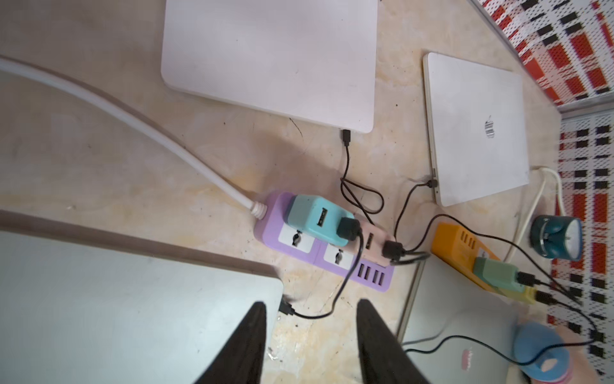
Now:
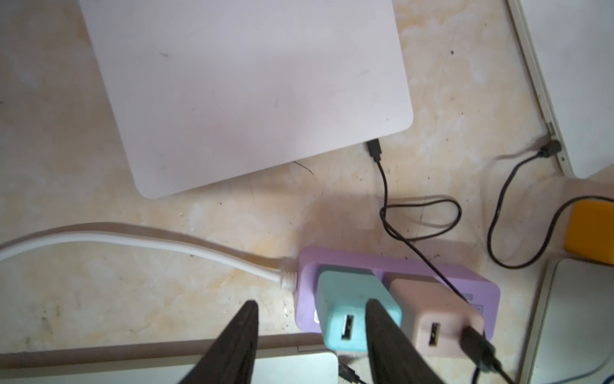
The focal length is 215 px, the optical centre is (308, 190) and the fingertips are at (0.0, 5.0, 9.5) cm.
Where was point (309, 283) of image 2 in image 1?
[281, 209]
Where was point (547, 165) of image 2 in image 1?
[429, 193]
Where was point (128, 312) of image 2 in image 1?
[80, 185]
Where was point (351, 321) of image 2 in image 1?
[325, 214]
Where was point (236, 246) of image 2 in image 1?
[223, 165]
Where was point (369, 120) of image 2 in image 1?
[349, 115]
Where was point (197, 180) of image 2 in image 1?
[218, 91]
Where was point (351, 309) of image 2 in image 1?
[326, 204]
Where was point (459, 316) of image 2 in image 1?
[385, 233]
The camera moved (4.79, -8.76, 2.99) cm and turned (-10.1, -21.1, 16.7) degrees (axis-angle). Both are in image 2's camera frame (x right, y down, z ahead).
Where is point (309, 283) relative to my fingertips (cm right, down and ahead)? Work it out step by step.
Match in image 1: (281, 209)
Lens distortion: small
Corrected for the turn = (281, 209) rotated by (10.1, 21.1, -16.7) degrees = (362, 166)
Shift in y = 166 - 283 = -117 px
Pixels from centre = 166 - 190 = -24 px
Depth = (focal length * move down - pixels from centre * move ahead) / shift = (215 * (-8.76) - (-24) * 2.99) / (-117) = (-1883.4 - (-71.76)) / (-117) = -1811.64 / (-117) = 15.5 cm
Right of the camera: about 0.1 cm
Down from the camera: about 6.3 cm
From the fingertips = (right, down, depth) - fingertips = (0.1, 6.3, 15.5) - (0.0, 5.0, 9.5) = (0.1, 1.3, 6.0) cm
Would the fingertips close on that exact spot? no
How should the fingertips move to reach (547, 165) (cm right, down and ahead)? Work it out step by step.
Match in image 1: (429, 193)
Lens distortion: small
Corrected for the turn = (429, 193) rotated by (10.1, 21.1, -16.7) degrees = (562, 84)
Shift in y = 84 - 165 = -81 px
Pixels from centre = 84 - 190 = -106 px
Depth = (focal length * move down - pixels from centre * move ahead) / shift = (215 * (-8.76) - (-106) * 2.99) / (-81) = (-1883.4 - (-316.94)) / (-81) = -1566.46 / (-81) = 19.3 cm
Right of the camera: about 21.5 cm
Down from the camera: about -2.1 cm
From the fingertips = (right, down, depth) - fingertips = (21.5, -2.1, 19.3) - (0.0, 5.0, 9.5) = (21.5, -7.1, 9.8) cm
Would the fingertips close on that exact spot? no
